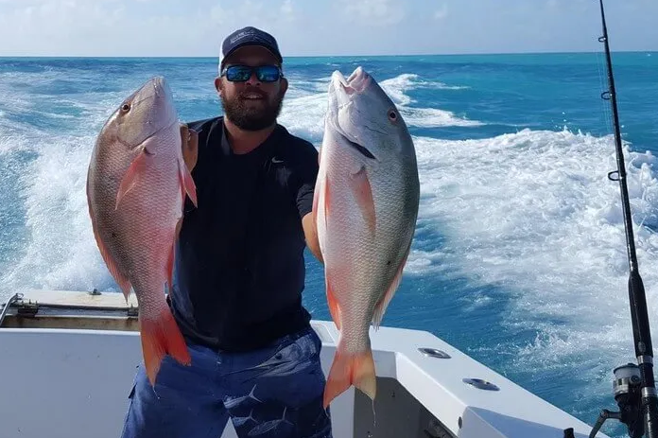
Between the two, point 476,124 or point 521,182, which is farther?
point 476,124

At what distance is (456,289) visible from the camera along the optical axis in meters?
7.91

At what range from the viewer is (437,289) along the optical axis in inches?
311

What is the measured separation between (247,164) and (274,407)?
74 centimetres

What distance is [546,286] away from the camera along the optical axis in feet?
26.0

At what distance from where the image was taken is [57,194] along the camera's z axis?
10.6 meters

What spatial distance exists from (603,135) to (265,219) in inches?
596

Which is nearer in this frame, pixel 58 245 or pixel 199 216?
pixel 199 216

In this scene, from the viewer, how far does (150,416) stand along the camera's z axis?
2269mm

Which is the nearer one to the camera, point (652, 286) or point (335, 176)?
point (335, 176)

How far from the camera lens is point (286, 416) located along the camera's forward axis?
2.26 metres

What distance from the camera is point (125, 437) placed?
2298 mm

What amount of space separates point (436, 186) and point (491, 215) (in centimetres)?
167

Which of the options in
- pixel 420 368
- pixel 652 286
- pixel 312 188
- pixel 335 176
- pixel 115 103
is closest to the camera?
pixel 335 176

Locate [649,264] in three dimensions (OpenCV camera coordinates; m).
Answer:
(3.52, 0.50, 8.27)

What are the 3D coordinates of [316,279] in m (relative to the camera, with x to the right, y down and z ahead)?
(-0.14, 0.65, 8.03)

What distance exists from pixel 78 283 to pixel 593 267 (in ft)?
18.6

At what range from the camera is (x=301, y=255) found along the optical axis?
233cm

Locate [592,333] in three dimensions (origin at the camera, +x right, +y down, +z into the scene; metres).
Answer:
(2.34, 1.02, 6.67)

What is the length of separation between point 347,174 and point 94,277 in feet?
23.1

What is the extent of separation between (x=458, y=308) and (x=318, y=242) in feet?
18.8

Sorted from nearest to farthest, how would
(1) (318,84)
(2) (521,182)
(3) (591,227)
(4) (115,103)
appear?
(3) (591,227)
(2) (521,182)
(4) (115,103)
(1) (318,84)

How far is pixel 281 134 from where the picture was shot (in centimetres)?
228
